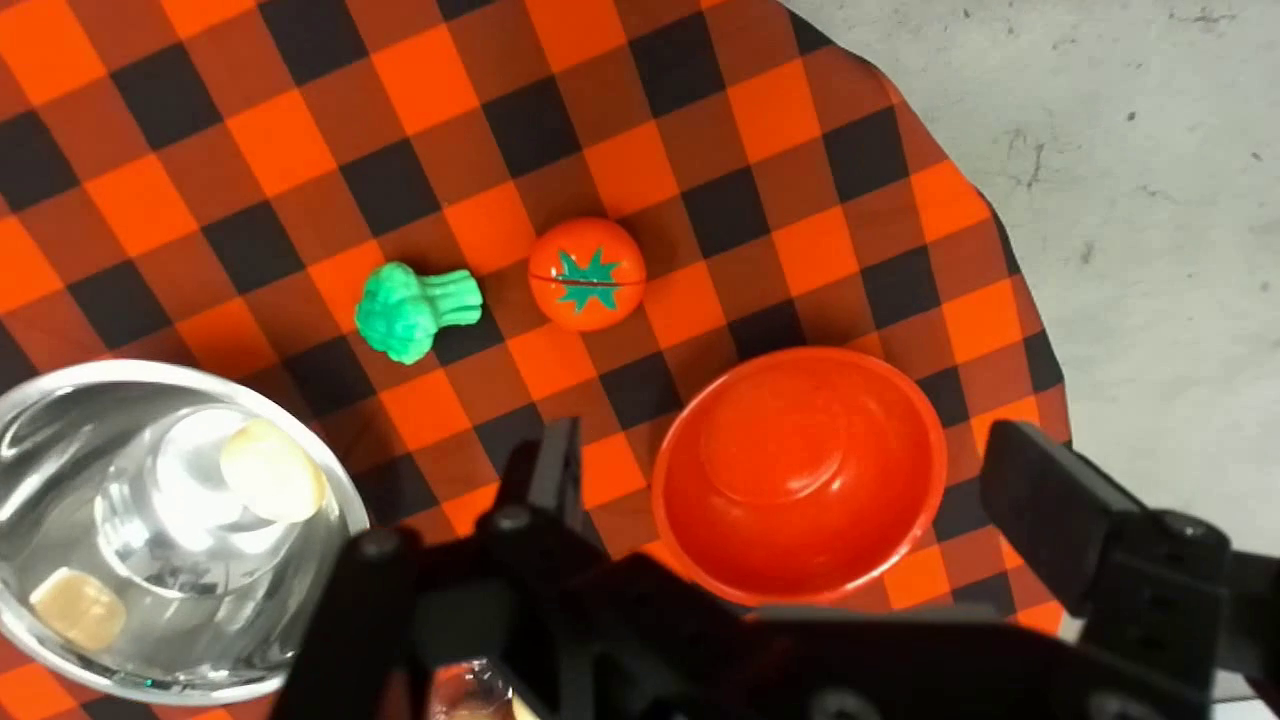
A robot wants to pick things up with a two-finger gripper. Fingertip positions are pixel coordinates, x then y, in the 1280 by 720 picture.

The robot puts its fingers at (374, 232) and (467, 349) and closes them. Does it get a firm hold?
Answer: Yes

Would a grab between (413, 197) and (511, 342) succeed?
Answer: No

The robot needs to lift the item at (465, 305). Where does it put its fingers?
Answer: [[370, 233], [459, 363]]

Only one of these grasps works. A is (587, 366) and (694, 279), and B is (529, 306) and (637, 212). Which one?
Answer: B

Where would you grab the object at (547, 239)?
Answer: [[512, 262], [663, 271]]

